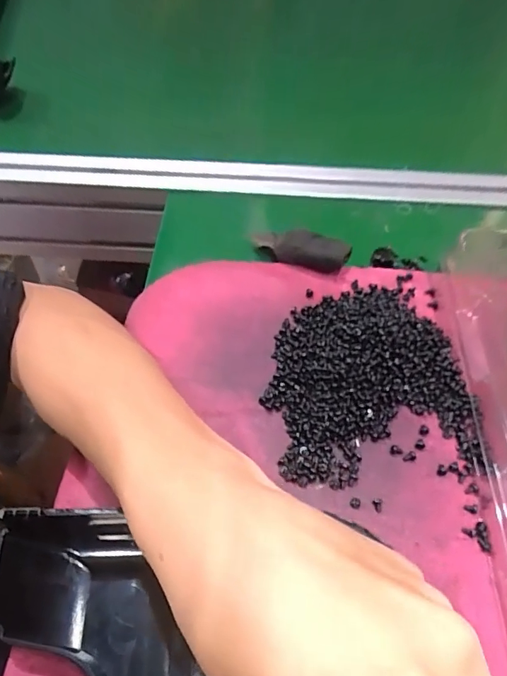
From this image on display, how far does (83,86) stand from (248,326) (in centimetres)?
97.7

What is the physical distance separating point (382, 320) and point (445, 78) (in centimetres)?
69.5

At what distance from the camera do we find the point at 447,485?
0.249 metres

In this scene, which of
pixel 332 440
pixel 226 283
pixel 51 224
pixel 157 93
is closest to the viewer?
pixel 332 440

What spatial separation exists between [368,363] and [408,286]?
8.3 cm

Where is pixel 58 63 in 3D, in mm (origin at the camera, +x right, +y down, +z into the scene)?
(-406, -543, 1062)

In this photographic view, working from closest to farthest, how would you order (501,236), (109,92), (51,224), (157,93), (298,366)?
(298,366) → (501,236) → (51,224) → (157,93) → (109,92)

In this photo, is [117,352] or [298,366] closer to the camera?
[117,352]

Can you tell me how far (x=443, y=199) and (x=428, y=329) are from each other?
0.530ft

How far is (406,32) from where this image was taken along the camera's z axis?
2.348 feet

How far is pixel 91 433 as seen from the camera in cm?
19.3

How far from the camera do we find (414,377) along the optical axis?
28.7cm

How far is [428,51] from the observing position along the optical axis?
2.557ft

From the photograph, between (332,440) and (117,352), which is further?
(332,440)

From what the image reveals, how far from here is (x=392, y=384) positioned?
28.1 centimetres

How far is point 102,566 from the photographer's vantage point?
0.200 meters

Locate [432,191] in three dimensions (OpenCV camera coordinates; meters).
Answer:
(0.142, -0.111, 0.425)

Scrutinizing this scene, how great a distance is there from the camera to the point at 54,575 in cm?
19.9

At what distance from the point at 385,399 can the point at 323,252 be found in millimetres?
116

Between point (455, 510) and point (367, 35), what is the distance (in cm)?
62.7

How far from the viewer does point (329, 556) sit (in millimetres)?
129

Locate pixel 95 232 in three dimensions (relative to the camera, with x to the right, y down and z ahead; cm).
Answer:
(-15.1, -9.4, 46.1)
